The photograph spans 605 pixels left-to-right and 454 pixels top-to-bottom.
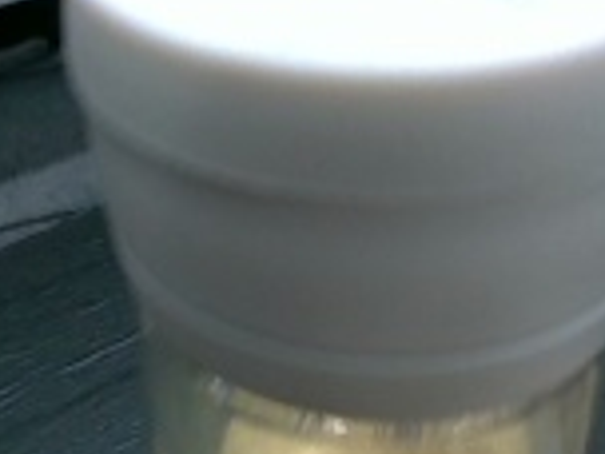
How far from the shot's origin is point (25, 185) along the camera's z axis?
68.72 inches

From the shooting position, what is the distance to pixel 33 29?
2224mm

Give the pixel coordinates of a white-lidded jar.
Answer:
[380, 244]

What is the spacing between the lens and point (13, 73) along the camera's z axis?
7.088ft

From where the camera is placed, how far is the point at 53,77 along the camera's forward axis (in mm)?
2141

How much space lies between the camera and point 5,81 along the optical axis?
83.97 inches
